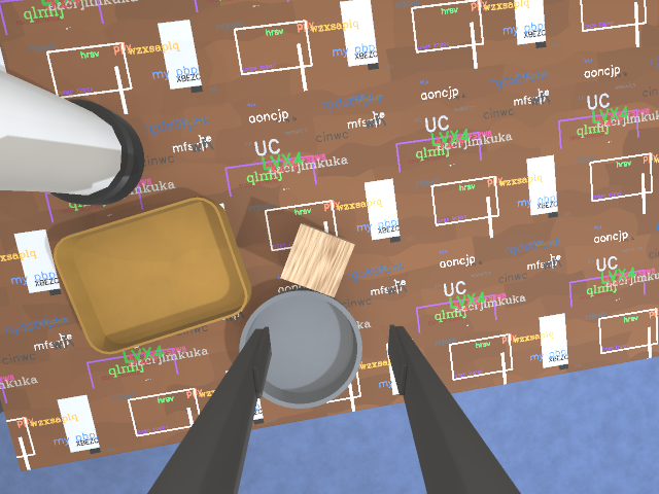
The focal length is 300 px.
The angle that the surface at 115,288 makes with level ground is 0°.
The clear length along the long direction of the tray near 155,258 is 147mm.
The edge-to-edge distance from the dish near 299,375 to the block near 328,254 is 7mm.
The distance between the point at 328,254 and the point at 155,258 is 171mm.
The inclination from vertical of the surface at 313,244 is 90°.
